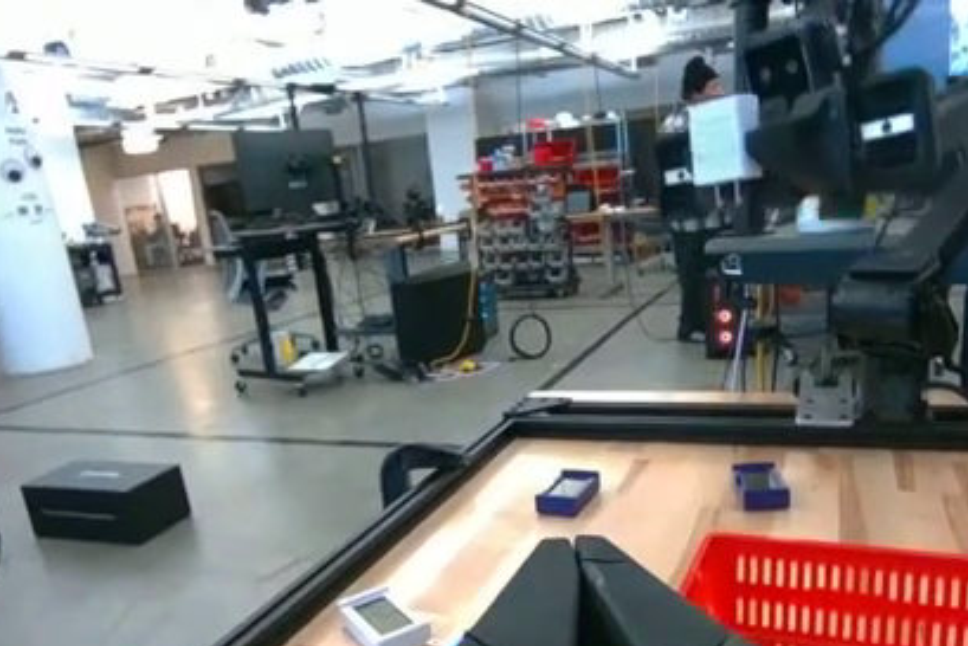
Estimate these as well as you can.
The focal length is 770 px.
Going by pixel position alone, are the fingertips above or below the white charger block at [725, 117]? Below.
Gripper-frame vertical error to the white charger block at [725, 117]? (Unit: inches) 3.0 in up.
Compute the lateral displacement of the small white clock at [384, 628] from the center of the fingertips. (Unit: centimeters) 8.2 cm left.
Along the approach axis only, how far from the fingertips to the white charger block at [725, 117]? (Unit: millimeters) 381 mm.
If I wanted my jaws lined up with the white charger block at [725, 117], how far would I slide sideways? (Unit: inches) 4.6 in right.
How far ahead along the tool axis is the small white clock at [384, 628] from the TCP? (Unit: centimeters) 29.0 cm.
